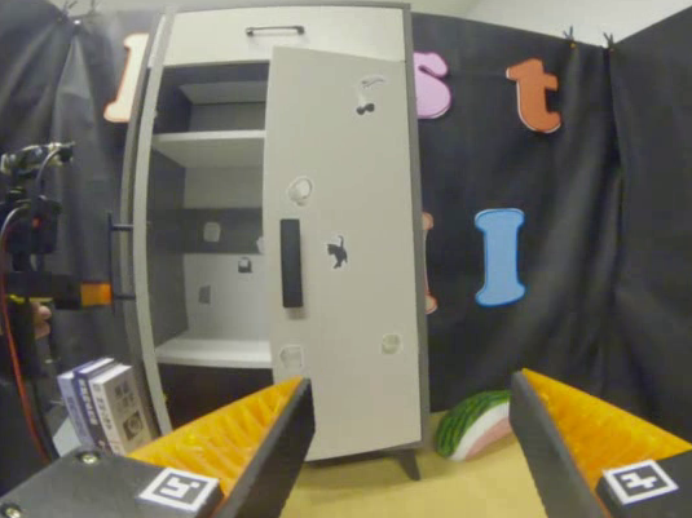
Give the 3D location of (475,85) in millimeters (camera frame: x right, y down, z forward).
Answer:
(393, -606, 1138)

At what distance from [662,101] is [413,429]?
4.402 feet

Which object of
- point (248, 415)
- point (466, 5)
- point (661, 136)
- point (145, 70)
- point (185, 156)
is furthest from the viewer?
point (466, 5)

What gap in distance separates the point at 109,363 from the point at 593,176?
1525mm

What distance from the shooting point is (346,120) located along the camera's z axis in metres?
0.710

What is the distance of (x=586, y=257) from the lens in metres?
1.226

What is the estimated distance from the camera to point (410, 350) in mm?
745

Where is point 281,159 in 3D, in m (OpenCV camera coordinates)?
(-0.116, -0.193, 0.699)

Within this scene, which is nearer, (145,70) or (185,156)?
(145,70)

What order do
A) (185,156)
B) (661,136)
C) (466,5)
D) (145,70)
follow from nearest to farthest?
(145,70) < (185,156) < (661,136) < (466,5)

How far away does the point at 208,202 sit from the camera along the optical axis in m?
0.986

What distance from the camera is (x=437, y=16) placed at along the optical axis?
1.113 m

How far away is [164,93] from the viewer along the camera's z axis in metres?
0.716

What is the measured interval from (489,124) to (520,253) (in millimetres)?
466

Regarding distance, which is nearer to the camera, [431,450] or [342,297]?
[342,297]

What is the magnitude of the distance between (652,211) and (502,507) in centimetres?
110.6

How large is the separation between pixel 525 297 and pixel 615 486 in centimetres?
124.5

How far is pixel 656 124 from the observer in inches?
40.50

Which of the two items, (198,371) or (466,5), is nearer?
(198,371)

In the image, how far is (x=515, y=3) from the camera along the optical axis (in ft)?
6.277

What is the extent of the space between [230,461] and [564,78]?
1545 mm

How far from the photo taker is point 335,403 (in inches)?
28.99

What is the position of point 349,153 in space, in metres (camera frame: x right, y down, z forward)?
(0.004, -0.211, 0.713)
